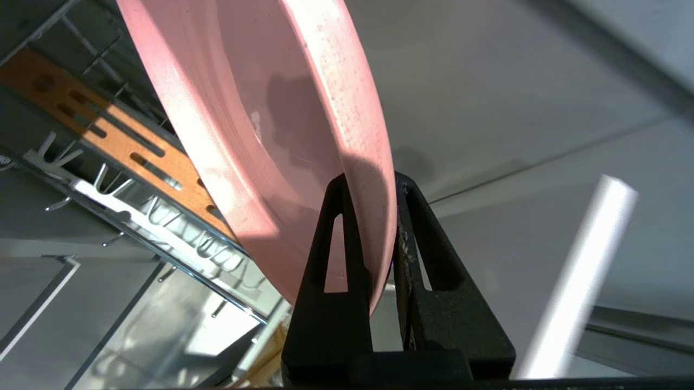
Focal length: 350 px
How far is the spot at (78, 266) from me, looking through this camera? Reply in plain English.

Measured from the camera, the spot at (78, 266) is 53.6 centimeters away.

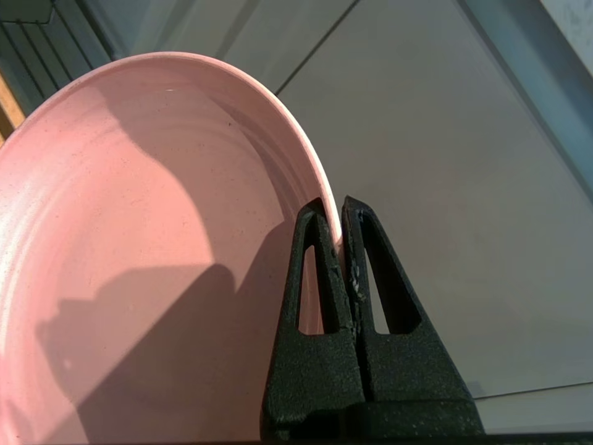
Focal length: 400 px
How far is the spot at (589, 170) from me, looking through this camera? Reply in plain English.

Measured from the camera, the spot at (589, 170) is 24.0 centimeters away.

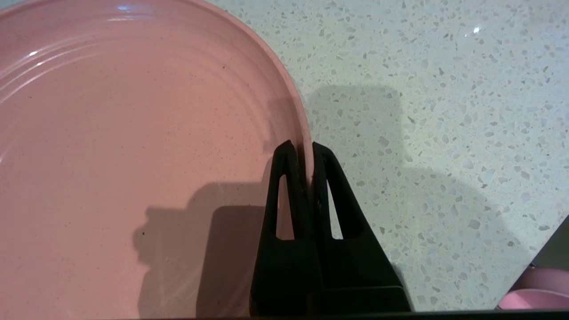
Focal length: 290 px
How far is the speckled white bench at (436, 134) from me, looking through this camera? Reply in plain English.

Measured from the camera, the speckled white bench at (436, 134) is 14.0 centimeters away.

